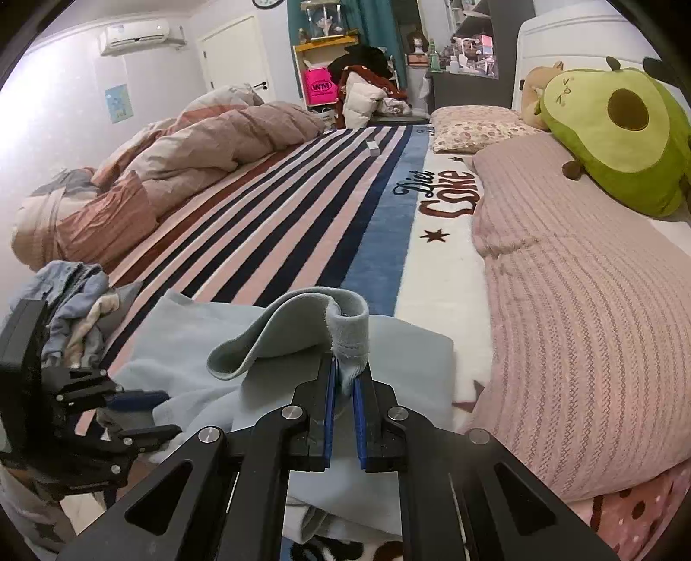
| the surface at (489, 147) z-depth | 17 in |
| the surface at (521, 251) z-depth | 9 in |
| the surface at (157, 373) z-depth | 8 in |
